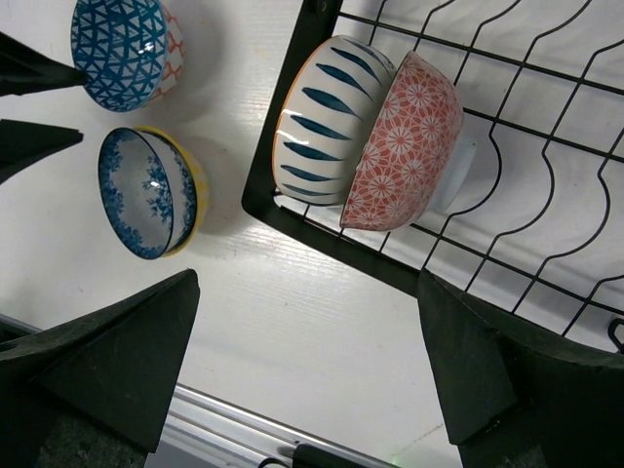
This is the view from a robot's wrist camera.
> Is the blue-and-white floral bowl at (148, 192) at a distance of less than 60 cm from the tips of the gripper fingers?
yep
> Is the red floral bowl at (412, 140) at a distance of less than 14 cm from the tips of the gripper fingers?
yep
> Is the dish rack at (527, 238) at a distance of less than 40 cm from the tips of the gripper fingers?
yep
